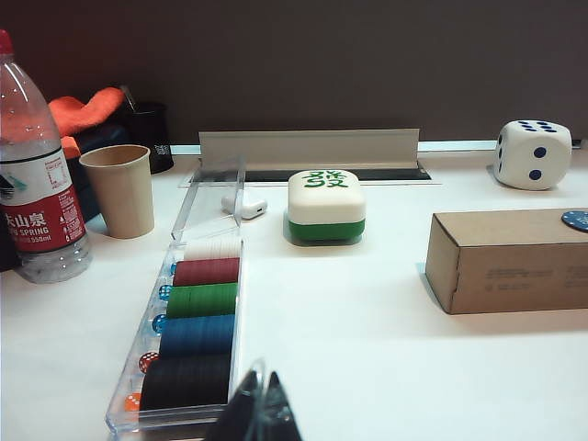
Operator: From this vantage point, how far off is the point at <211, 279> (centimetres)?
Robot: 35.3 cm
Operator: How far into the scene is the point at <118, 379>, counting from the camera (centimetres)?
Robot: 30.5 cm
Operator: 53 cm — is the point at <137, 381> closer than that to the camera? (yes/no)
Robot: yes
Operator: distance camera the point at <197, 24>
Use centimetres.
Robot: 65.5 cm
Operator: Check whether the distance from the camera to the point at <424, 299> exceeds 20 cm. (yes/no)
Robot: yes
